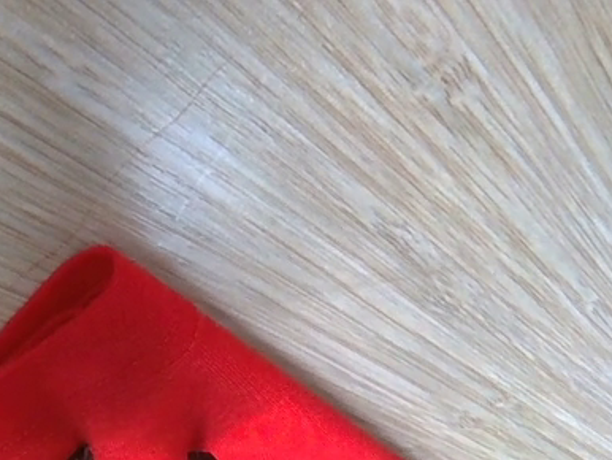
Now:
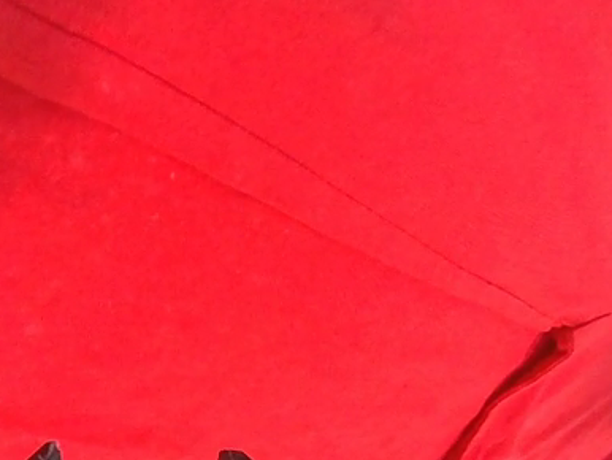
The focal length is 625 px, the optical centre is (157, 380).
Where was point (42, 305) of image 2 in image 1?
out of view
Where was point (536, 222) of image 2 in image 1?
out of view
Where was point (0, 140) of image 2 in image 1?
out of view
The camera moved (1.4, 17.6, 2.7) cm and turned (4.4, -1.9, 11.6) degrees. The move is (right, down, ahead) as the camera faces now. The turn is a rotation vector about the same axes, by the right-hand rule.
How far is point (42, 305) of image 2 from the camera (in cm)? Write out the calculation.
In image 1: out of view, so can't triangulate
Depth by eye ≈ 20.8 cm
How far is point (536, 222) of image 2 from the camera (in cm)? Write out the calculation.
In image 1: out of view, so can't triangulate
Depth by eye ≈ 27.4 cm
